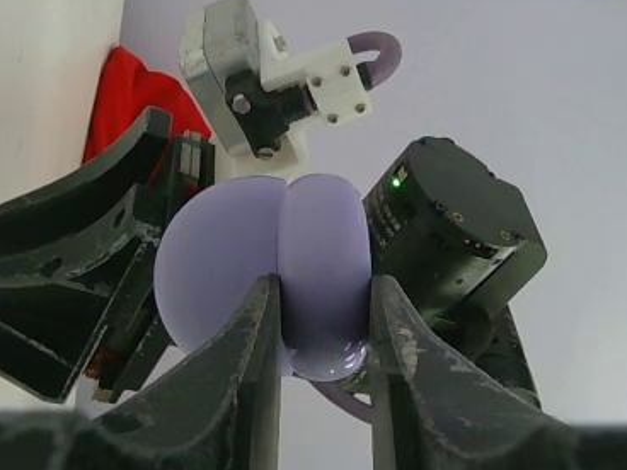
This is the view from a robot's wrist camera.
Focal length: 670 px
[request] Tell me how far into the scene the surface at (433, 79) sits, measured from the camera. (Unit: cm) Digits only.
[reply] 91.4
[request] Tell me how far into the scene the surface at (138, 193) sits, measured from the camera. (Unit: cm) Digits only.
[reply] 22.1
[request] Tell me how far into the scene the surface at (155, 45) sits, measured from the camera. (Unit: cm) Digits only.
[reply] 84.9
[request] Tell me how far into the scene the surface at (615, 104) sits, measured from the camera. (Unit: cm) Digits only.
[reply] 96.6
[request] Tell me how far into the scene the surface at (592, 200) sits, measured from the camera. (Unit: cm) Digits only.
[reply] 97.7
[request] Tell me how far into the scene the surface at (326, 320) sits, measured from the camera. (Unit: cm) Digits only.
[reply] 13.6
